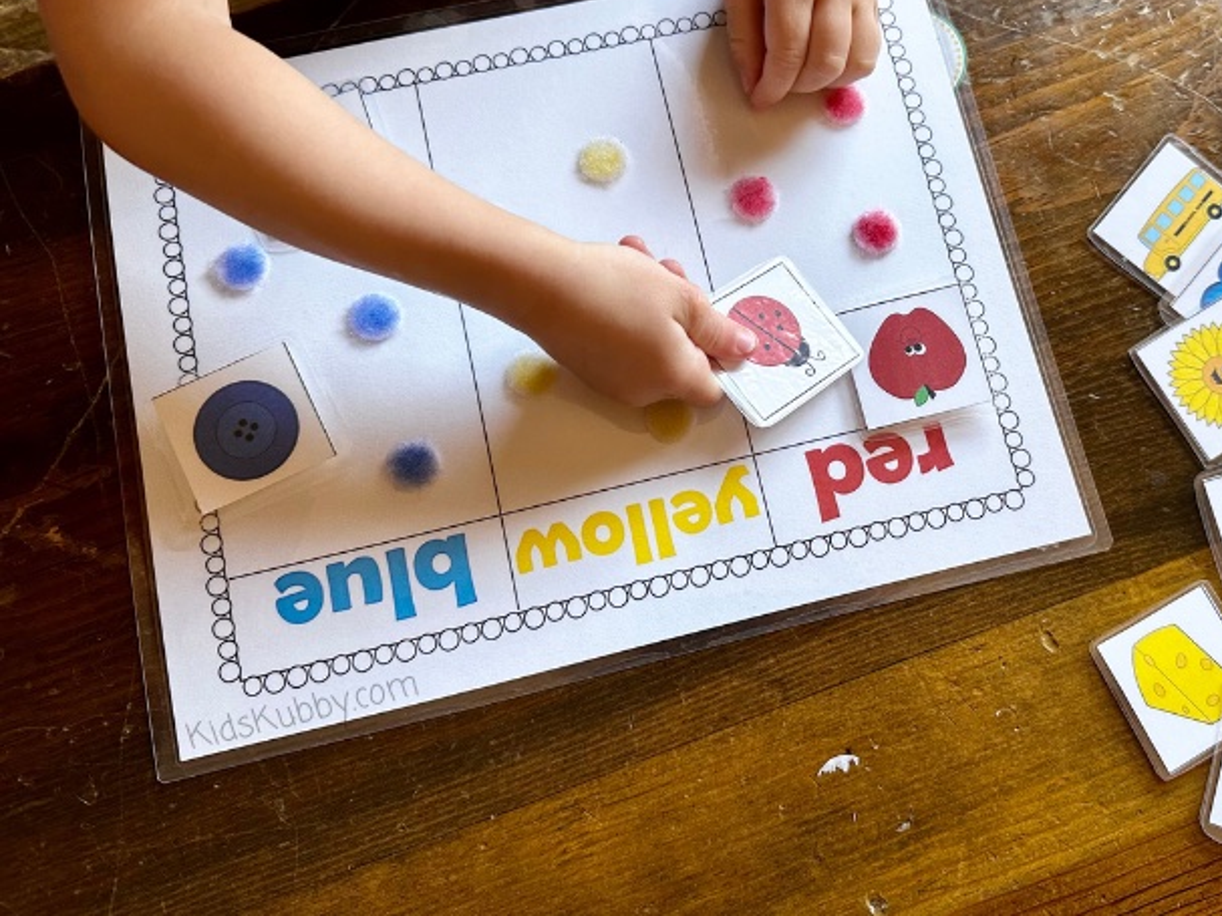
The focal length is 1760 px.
1. Determine the physical width of the red apple card near <917, 357>. Tell me briefly.
The breadth of the red apple card near <917, 357> is about 0.042 m.
2. distance from camera to the red apple card near <917, 357>? Tell me briefly.
The camera is separated from the red apple card near <917, 357> by 0.545 m.
